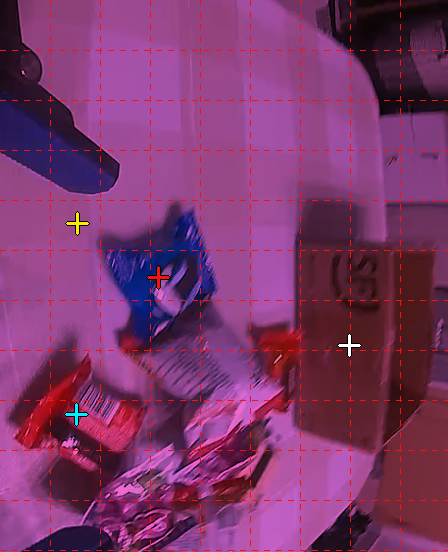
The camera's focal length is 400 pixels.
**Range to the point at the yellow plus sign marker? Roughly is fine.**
Maybe 24cm.

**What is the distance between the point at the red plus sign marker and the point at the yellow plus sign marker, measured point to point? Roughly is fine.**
~7cm

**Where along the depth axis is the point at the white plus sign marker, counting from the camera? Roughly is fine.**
40cm, roughly.

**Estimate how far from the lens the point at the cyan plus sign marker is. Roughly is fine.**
23cm.

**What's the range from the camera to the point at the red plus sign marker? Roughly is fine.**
Roughly 28cm.

